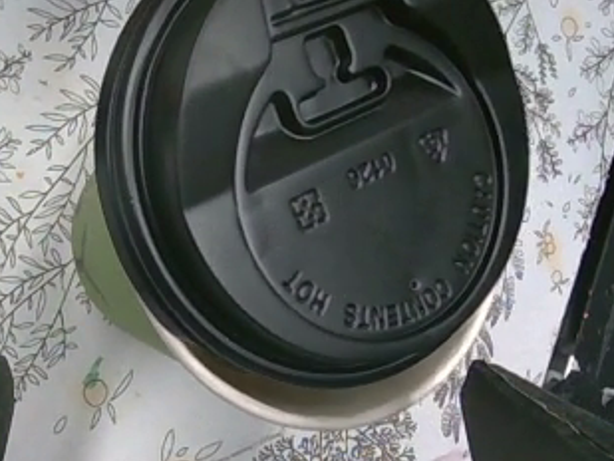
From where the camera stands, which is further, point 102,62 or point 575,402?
point 575,402

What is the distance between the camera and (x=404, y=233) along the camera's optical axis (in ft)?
0.489

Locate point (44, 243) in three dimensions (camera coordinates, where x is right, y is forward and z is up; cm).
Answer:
(-8.1, 23.7, -0.4)

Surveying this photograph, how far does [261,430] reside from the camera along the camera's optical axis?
0.268 meters

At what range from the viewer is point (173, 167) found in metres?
0.129

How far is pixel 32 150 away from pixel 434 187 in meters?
0.138

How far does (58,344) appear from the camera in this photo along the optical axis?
0.236 m

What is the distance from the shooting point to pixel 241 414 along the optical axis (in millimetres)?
265

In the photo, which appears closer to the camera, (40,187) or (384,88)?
(384,88)

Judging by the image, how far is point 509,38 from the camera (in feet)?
1.104

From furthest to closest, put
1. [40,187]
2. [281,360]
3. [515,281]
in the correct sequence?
[515,281] → [40,187] → [281,360]

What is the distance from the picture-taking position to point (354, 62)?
0.463 feet

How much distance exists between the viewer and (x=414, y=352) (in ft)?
0.493

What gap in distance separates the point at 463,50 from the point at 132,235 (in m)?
0.071

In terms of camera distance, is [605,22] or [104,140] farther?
[605,22]

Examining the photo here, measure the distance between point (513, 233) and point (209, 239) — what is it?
0.066 metres

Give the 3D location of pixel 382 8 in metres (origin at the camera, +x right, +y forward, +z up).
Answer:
(0.013, 0.145, 0.040)

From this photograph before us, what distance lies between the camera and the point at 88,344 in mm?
240

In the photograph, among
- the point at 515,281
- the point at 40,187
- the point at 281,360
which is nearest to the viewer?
the point at 281,360

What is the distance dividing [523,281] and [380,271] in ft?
0.660

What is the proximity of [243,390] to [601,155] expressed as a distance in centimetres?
26.3

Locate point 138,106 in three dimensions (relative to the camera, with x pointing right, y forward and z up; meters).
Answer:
(-0.030, 0.136, 0.022)

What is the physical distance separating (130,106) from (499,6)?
0.778 ft
